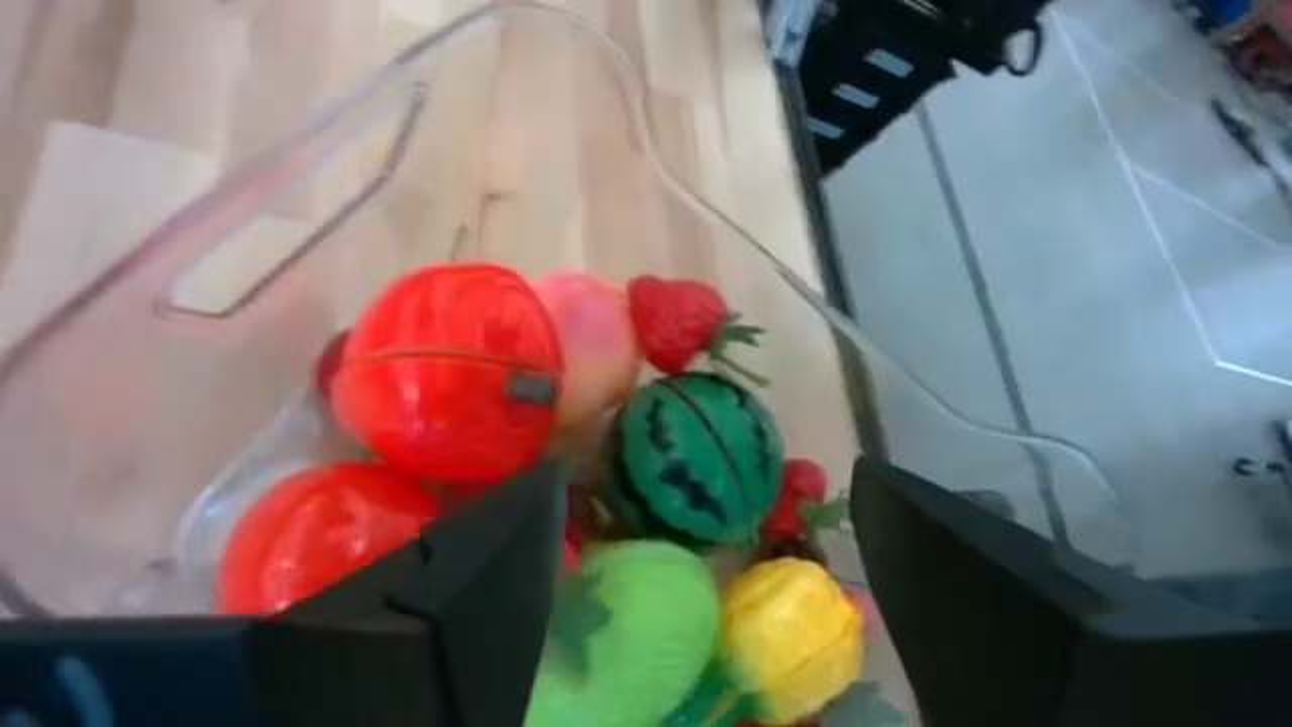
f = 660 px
Take the red fruit located at (x=352, y=507) as the reference point: in the frame, is the orange toy fruit located at (x=447, y=382) up or down from it? Answer in JSON.

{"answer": "up"}

To place the orange toy fruit located at (x=447, y=382) at the strawberry located at (x=689, y=326), which direction across the image would it travel, left or right? Answer in JSON.

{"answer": "right"}

How far should the red fruit located at (x=352, y=507) move left/right, up/down and forward/back, in the camera's frame, to reach where the strawberry located at (x=689, y=326) is? (in mm) Positive means right and down and forward. Answer in JSON.

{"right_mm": 84, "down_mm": -47, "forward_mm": 53}

Can you confirm whether the orange toy fruit located at (x=447, y=382) is narrower than 40 millimetres? Answer in JSON.

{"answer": false}

